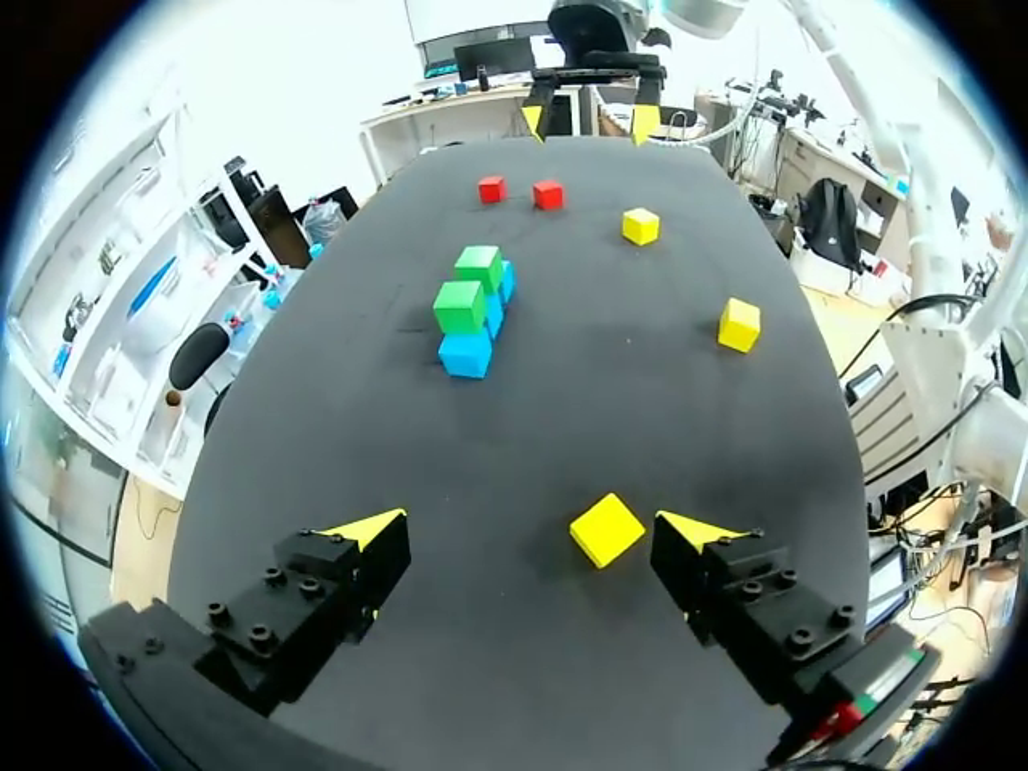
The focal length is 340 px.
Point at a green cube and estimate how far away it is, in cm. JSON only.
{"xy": [458, 305], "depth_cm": 23.0}
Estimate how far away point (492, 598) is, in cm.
17.9
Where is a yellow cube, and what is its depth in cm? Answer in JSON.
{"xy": [607, 529], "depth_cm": 16.8}
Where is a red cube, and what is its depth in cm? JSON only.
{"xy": [548, 193], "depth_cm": 38.6}
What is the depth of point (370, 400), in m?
0.269
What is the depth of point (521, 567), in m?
0.188
